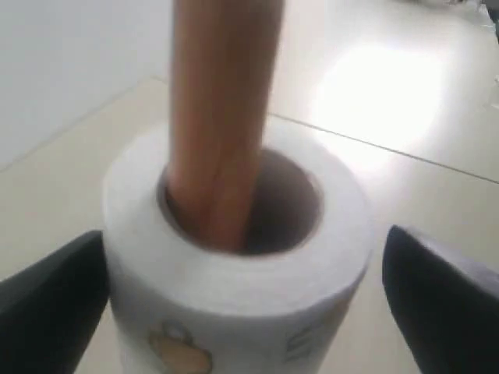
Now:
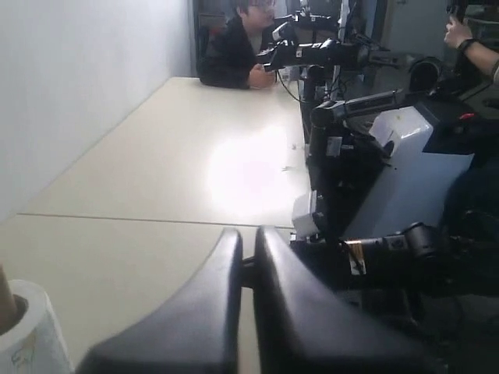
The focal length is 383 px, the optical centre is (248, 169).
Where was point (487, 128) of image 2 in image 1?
out of view
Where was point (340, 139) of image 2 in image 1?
out of view
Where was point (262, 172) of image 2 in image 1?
[452, 102]
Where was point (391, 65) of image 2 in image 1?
out of view
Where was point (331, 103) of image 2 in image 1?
out of view
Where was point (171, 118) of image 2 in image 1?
[324, 18]
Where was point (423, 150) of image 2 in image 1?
out of view
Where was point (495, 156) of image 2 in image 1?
out of view
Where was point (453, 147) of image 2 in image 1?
out of view
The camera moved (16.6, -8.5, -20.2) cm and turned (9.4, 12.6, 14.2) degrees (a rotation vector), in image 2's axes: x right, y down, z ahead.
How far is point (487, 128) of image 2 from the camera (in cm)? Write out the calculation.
Same point in image 1: out of view, so can't triangulate
Depth by eye ≈ 118.0 cm
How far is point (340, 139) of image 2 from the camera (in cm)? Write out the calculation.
Same point in image 1: out of view, so can't triangulate
Depth by eye ≈ 111.1 cm
